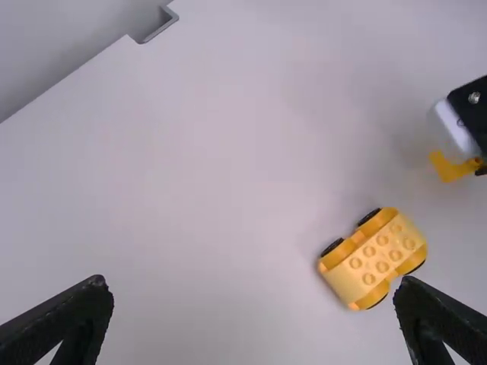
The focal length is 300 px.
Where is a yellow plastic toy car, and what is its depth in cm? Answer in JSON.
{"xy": [386, 249], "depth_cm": 25.2}
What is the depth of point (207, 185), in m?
0.314
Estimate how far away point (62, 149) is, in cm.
33.0
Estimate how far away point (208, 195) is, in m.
0.311
